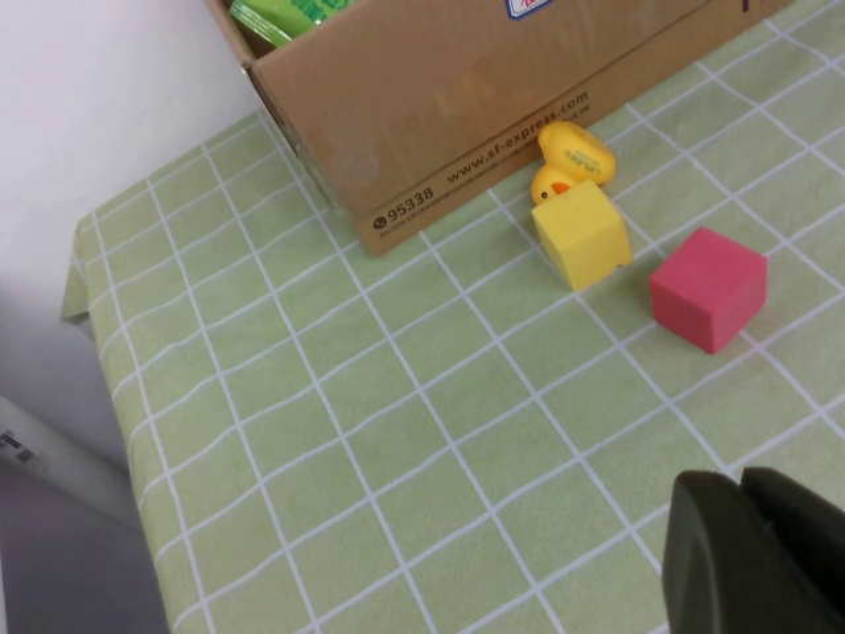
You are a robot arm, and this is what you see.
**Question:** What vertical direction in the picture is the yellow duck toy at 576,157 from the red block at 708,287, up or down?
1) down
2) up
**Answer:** 2) up

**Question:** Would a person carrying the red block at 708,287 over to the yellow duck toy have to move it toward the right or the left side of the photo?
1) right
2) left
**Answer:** 2) left

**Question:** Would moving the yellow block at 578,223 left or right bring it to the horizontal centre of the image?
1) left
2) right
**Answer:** 1) left

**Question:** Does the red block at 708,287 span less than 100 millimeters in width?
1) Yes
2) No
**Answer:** 1) Yes

